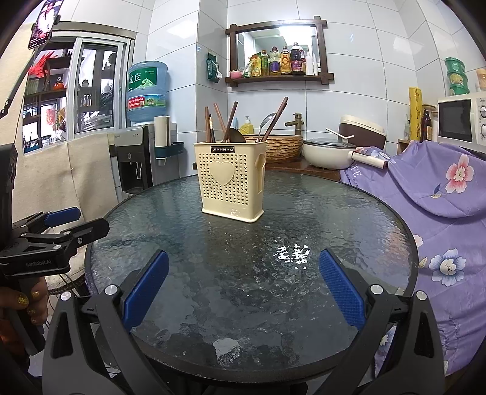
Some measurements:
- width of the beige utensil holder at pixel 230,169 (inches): 5
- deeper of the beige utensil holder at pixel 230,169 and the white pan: white pan
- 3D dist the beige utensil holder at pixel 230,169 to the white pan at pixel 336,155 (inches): 24
